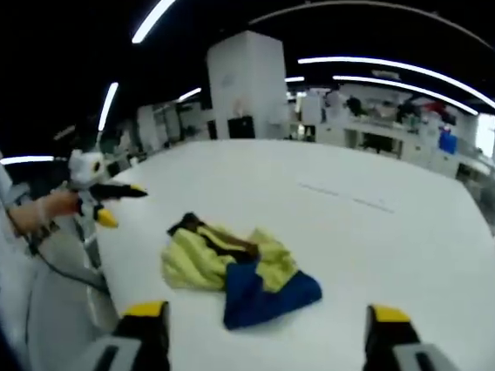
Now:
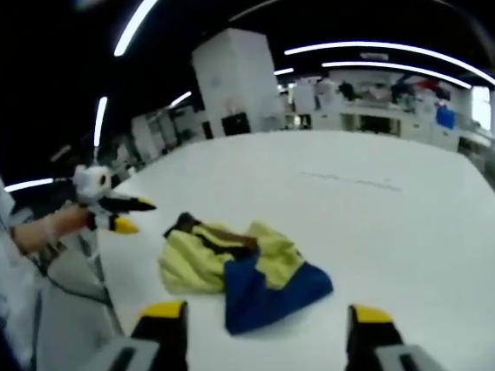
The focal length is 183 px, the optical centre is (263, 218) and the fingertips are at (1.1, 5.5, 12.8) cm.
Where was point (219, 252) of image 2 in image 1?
[221, 253]
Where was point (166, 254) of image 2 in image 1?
[169, 250]
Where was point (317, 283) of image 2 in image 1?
[308, 290]
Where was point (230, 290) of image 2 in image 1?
[229, 289]
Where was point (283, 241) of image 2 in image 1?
[281, 249]
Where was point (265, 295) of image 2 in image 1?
[261, 297]
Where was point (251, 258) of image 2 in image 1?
[252, 262]
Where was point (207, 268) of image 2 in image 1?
[210, 268]
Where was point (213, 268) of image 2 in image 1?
[215, 268]
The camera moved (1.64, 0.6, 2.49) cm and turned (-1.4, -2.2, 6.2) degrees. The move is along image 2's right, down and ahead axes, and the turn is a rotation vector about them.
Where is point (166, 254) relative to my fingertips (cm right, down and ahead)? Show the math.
Match in image 1: (169, 250)
Lens distortion: too large to triangulate
Depth ≈ 27.3 cm
Right of the camera ≈ -16.5 cm
Down from the camera ≈ 6.0 cm
From the fingertips = (right, down, depth) - fingertips = (-16.5, 6.0, 27.3) - (1.1, 5.5, 12.8) = (-17.6, 0.5, 14.5) cm
Would the fingertips close on that exact spot? no
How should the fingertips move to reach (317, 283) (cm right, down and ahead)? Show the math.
Match in image 1: (308, 290)
Lens distortion: small
Without the rotation = (308, 290) rotated by (1.4, 2.2, -6.2) degrees = (322, 280)
Shift in x = 322 - 317 = 5 px, too small to triangulate
Depth ≈ 21.1 cm
Right of the camera ≈ 6.7 cm
Down from the camera ≈ 8.0 cm
From the fingertips = (right, down, depth) - fingertips = (6.7, 8.0, 21.1) - (1.1, 5.5, 12.8) = (5.6, 2.5, 8.3) cm
Would the fingertips close on that exact spot? no
